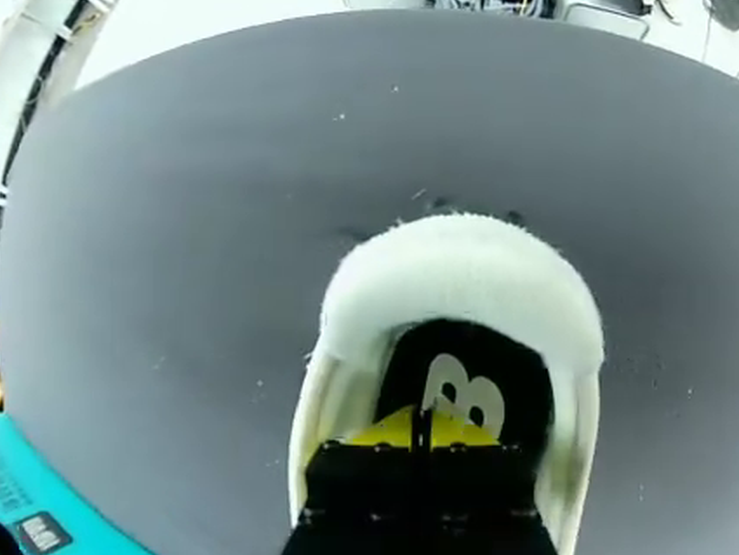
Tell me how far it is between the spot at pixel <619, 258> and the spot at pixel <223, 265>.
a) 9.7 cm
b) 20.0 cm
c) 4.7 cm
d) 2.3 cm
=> b
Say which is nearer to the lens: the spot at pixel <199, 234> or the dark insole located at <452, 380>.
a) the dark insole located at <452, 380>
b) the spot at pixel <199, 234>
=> a
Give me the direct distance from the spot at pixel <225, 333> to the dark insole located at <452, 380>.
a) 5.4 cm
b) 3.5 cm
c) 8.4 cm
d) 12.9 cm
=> d
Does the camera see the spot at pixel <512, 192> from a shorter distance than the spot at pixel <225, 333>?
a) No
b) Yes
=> b
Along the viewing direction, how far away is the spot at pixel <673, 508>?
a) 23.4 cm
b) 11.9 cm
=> b
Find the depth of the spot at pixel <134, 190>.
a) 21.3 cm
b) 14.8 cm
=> a
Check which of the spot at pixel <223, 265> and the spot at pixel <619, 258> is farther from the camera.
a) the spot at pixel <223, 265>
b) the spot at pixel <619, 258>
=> a
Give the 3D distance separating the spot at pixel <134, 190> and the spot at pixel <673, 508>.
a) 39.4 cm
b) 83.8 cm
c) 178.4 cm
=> a
